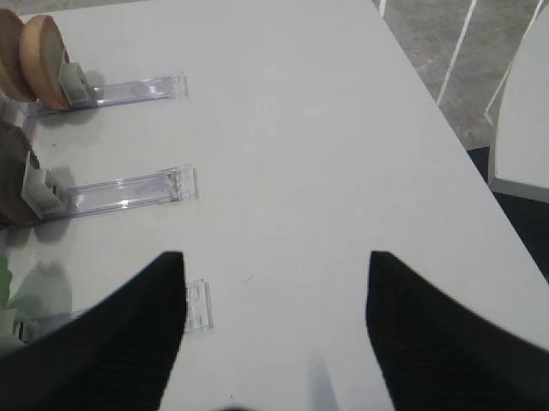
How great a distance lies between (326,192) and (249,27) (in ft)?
0.885

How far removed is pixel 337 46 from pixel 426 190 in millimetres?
224

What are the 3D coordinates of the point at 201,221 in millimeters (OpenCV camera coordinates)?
(-63, 24, 349)

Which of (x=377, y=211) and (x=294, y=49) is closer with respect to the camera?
(x=377, y=211)

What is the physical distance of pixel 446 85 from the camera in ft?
5.304

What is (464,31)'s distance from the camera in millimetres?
1821

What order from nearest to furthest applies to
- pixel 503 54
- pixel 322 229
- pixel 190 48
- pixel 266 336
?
pixel 266 336 < pixel 322 229 < pixel 190 48 < pixel 503 54

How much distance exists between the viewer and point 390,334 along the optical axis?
4.08 inches

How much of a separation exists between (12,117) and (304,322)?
1.138ft

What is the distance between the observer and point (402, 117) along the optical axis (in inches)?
17.11

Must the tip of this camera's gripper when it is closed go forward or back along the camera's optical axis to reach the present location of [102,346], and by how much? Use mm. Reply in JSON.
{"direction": "back", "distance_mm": 53}

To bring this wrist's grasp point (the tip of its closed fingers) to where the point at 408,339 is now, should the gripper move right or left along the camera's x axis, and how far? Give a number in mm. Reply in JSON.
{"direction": "right", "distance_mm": 30}

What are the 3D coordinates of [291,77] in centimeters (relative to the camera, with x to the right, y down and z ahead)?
(1.6, -12.9, 47.0)

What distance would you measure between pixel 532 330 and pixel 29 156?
40.0 centimetres

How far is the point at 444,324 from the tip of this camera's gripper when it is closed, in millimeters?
53

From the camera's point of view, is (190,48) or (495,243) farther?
(190,48)

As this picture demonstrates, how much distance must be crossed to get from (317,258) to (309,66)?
249mm

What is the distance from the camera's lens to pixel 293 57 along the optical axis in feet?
1.614

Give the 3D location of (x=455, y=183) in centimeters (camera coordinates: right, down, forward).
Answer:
(16.3, -0.8, 38.4)

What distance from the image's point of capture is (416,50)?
172.2 cm

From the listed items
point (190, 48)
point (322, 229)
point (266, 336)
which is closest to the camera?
point (266, 336)

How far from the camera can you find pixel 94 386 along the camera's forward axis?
0.203 ft

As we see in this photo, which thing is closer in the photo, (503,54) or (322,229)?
(322,229)

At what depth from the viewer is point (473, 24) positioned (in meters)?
1.847

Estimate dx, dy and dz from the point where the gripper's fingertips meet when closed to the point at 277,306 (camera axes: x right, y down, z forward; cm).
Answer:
(0.1, 5.8, 18.3)

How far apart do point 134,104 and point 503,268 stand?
377 millimetres

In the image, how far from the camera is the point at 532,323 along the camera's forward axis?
307 mm
